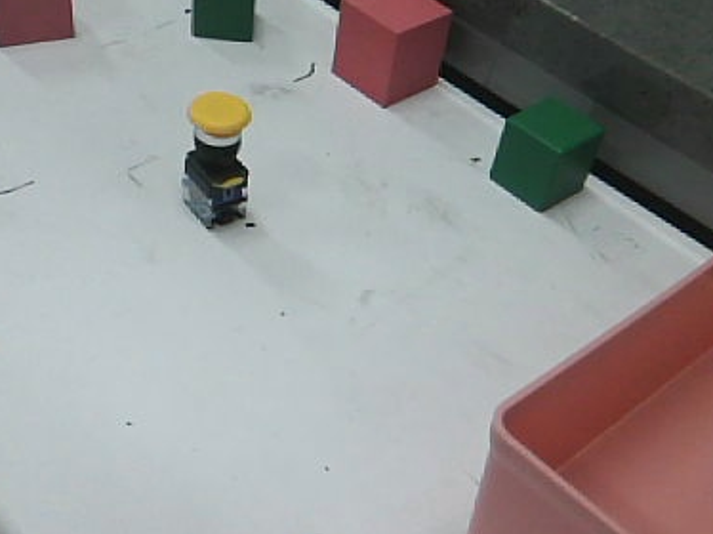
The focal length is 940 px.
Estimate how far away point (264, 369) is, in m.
0.534
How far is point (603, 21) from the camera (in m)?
0.632
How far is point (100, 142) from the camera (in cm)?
65.2
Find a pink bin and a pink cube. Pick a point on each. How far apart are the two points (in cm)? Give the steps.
Pink bin: pixel (685, 512), depth ~ 49.0 cm
Pink cube: pixel (391, 39), depth ~ 67.4 cm
Offset in the image plane ~ 34.0 cm
Depth offset = 67.4 - 49.0 = 18.4 cm
Straight-line distance = sqrt(offset in the image plane**2 + depth offset**2) = sqrt(34.0**2 + 18.4**2) = 38.7 cm
